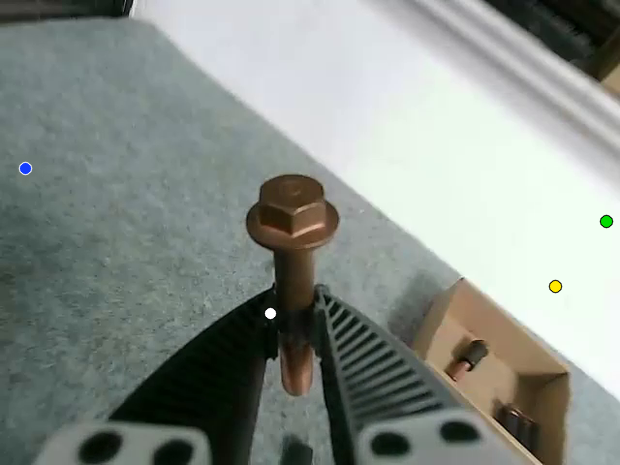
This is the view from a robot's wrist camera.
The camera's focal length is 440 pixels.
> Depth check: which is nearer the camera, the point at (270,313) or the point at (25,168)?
The point at (270,313)
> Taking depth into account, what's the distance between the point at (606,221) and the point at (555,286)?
Roughly 4.1 in
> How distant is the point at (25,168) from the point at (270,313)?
Roughly 13.4 in
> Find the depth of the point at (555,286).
Roughly 21.3 in
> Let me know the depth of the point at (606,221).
Roughly 18.7 in
